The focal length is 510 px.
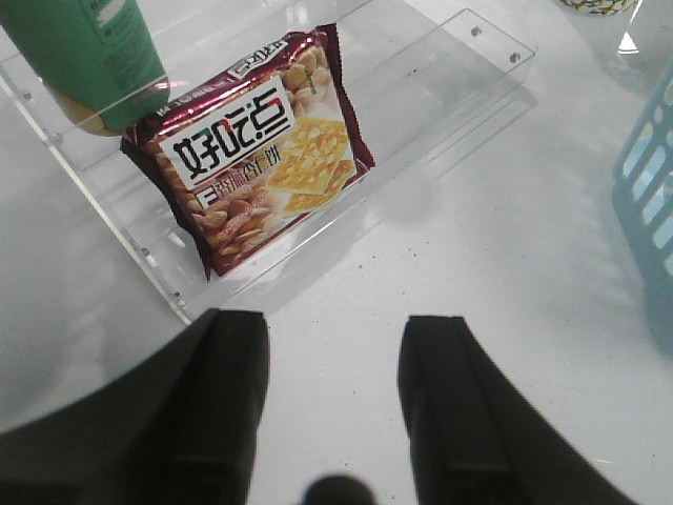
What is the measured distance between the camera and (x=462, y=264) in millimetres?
374

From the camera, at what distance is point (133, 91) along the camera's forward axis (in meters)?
0.293

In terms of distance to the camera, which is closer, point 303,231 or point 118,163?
point 303,231

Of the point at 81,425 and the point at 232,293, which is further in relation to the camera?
the point at 232,293

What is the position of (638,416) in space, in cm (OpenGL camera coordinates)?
(18.6, -11.5, -32.0)

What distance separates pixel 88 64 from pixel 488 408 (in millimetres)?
265

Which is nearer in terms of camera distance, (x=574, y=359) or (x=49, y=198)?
(x=574, y=359)

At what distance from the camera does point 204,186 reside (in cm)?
30.7

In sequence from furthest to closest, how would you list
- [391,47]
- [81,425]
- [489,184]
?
[391,47]
[489,184]
[81,425]

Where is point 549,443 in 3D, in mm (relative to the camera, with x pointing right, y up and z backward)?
(31, -31, -76)

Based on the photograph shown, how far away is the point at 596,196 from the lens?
0.398 meters

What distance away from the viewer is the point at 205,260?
13.56 inches

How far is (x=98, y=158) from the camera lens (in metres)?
0.437

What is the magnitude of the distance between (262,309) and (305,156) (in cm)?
11.2

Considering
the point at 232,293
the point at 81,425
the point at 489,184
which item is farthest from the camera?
the point at 489,184

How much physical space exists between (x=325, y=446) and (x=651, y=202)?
263 millimetres

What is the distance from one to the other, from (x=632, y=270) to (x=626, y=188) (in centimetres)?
5.8

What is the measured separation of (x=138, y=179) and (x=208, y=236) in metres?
0.134

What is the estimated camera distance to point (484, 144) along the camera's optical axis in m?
0.427

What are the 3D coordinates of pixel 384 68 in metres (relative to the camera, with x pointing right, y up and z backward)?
(0.043, 0.147, -0.474)

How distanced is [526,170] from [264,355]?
354 millimetres

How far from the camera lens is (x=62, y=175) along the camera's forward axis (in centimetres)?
42.9

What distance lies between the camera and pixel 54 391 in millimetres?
341
